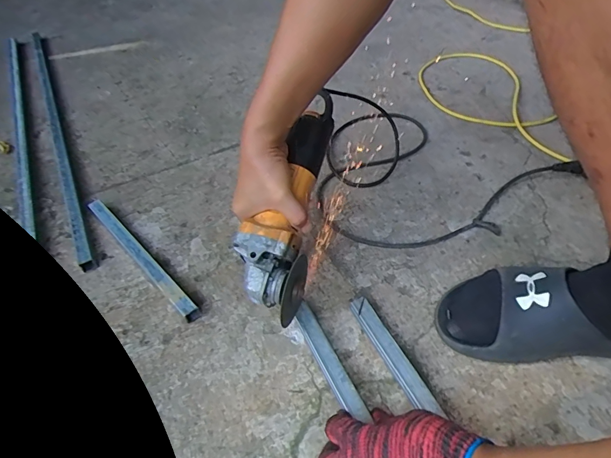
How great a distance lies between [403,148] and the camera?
72.2cm

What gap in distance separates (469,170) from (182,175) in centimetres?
49.8

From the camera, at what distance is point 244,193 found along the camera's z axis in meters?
0.473

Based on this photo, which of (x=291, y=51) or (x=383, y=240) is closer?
(x=291, y=51)

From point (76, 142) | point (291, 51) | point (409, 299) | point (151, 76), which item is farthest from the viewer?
point (151, 76)

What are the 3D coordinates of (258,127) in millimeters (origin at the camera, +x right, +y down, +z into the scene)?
(-52, -110, 438)

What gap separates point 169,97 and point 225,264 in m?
0.519

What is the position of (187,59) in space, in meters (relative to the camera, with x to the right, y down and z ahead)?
(-0.303, -0.436, 1.034)

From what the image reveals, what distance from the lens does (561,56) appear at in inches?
10.84

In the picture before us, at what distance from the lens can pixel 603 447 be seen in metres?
0.216

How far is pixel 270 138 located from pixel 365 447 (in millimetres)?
320

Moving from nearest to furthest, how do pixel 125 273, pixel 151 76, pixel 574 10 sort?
pixel 574 10 → pixel 125 273 → pixel 151 76

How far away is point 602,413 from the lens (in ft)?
1.334

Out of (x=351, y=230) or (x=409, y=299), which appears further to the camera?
(x=351, y=230)

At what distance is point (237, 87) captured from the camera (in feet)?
3.066

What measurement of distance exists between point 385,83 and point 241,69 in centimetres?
36.0

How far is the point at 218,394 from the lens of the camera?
17.69 inches

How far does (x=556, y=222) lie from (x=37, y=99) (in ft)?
3.553

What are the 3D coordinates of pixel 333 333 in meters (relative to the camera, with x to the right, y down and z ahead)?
(0.034, 0.127, 0.492)

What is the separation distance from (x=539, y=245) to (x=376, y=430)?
372 millimetres

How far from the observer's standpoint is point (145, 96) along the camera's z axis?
0.922 meters

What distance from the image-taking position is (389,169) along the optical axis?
701mm

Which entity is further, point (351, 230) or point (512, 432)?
point (351, 230)
